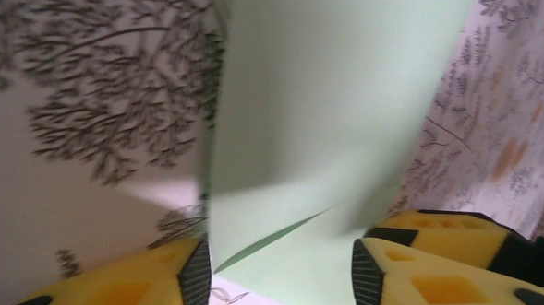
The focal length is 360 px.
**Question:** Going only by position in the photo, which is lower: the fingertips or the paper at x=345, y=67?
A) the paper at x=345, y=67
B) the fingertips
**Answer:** B

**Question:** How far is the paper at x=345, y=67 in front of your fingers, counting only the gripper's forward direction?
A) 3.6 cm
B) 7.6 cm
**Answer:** A

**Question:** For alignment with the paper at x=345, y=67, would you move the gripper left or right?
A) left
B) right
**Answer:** B

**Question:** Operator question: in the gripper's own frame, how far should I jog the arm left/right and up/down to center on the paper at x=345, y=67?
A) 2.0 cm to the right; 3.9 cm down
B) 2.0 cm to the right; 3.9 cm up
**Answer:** B

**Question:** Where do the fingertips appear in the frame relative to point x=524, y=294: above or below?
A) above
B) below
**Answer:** A

